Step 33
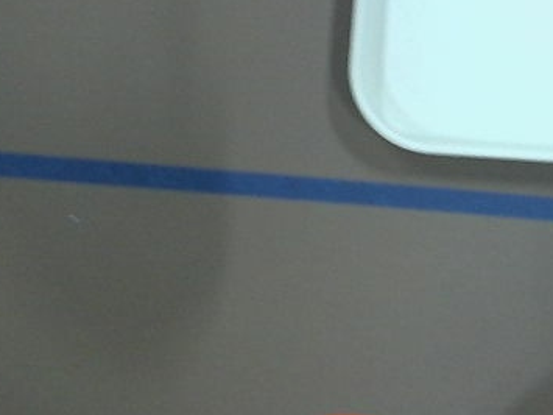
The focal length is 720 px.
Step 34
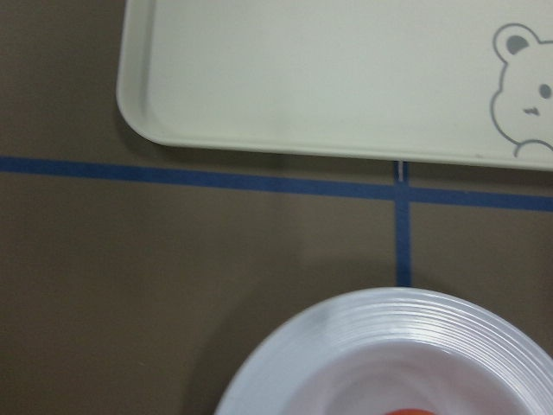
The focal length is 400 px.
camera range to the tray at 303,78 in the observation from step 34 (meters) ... 0.278
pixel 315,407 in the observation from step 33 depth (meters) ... 0.285
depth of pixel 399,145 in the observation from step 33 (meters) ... 0.285
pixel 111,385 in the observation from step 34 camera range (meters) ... 0.237
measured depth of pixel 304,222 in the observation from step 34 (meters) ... 0.260
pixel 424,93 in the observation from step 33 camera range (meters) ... 0.298
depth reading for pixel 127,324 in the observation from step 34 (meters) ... 0.245
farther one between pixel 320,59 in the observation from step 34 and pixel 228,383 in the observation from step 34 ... pixel 320,59 in the observation from step 34
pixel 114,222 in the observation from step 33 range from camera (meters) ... 0.289
